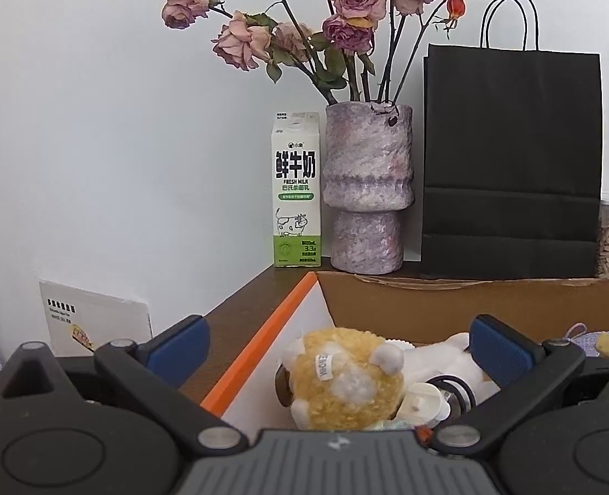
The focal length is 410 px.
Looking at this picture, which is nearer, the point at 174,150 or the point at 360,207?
the point at 360,207

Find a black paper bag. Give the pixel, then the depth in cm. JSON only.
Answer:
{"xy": [511, 163], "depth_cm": 49.1}

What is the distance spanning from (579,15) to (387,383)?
0.679 m

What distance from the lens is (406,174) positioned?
554 mm

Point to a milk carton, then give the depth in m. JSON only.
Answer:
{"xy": [296, 191], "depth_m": 0.604}

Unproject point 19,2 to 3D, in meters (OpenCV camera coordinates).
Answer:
(-0.881, -0.697, 0.833)

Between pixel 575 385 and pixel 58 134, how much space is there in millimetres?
1084

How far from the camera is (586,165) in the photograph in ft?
1.463

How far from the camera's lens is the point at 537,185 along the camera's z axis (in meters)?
0.483

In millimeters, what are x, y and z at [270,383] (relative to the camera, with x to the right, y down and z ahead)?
(-20, 78, 228)

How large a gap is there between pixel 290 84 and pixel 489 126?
34.6 cm

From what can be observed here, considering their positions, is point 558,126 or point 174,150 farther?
point 174,150

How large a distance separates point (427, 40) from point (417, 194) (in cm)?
24.9

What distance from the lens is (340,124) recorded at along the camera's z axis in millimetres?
542

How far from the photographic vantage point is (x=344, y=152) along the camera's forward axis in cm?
54.6

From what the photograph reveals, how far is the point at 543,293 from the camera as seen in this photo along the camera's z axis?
0.313 m

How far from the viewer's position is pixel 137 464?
0.052 meters

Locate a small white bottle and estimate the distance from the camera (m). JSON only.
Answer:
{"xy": [423, 404], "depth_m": 0.203}

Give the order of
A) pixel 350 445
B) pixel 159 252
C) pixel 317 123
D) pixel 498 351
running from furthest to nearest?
pixel 159 252, pixel 317 123, pixel 498 351, pixel 350 445

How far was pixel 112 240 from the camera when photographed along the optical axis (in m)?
0.867
